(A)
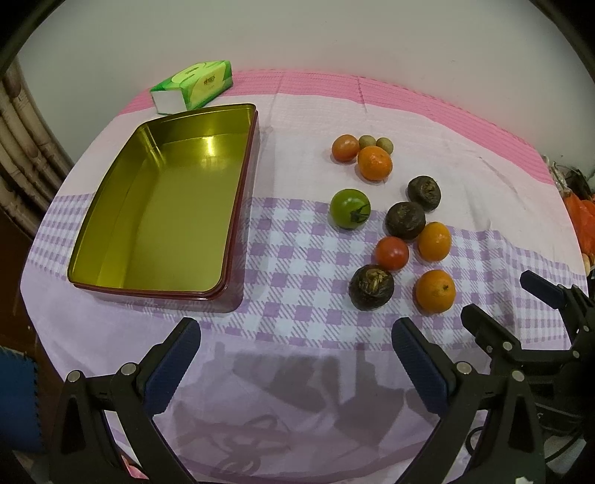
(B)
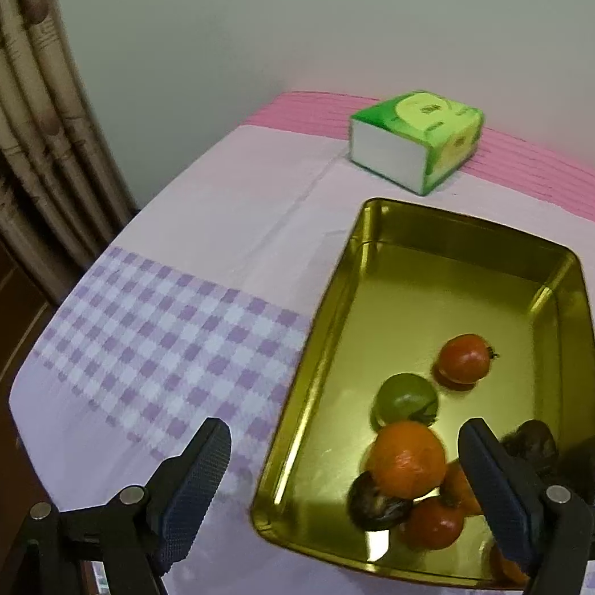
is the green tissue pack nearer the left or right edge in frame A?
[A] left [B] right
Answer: A
